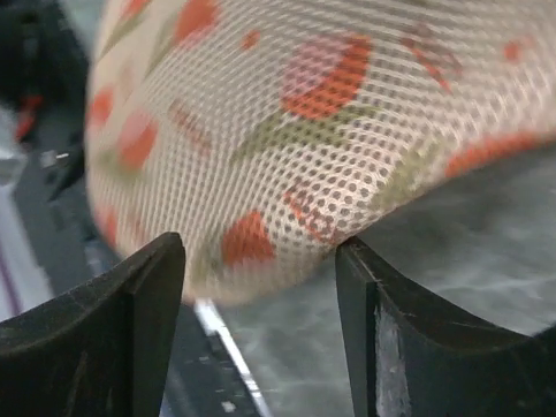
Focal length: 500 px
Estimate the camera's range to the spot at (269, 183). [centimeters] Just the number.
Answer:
14.7
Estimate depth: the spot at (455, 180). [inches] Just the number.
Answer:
6.5
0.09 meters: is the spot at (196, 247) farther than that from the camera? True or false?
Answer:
true
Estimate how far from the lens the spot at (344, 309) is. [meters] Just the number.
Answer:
0.138
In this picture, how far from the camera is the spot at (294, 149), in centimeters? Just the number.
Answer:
14.5
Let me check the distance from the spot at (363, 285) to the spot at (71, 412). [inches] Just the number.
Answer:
2.4
